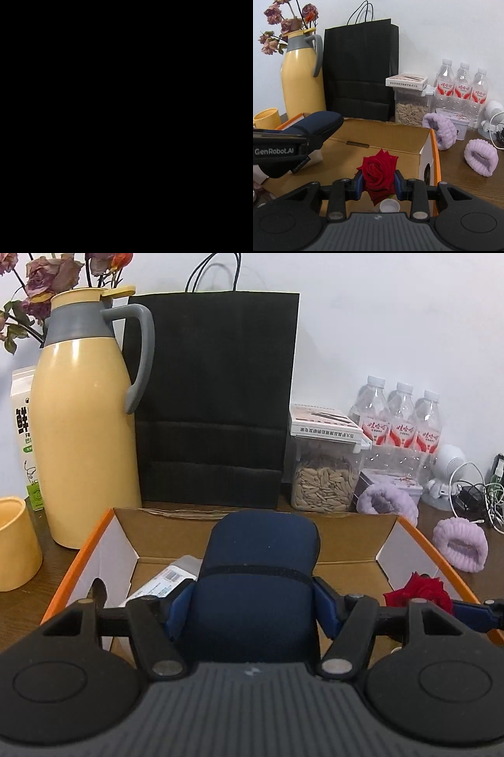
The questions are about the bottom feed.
The depth at the yellow thermos at pixel <85, 428> is 26.5 cm.
The open cardboard box at pixel <167, 533> is at a depth of 29.6 cm.
Going straight from the seed jar at pixel <325, 482> to the black paper bag at pixel <212, 400> covers 20.5 cm.
The additional distance from the camera to the black paper bag at pixel <212, 400>, beyond the dark navy zip case at pixel <259, 563>, is 25.0 cm.
The surface at <472, 580> and the white packet at pixel <166, 579> differ in depth, and the closer of them is the white packet at pixel <166, 579>.
The seed jar at pixel <325, 482> appears at a camera distance of 42.8 cm.
Taking depth into account, the surface at <43, 572> and the white packet at pixel <166, 579> are 19.9 cm apart.
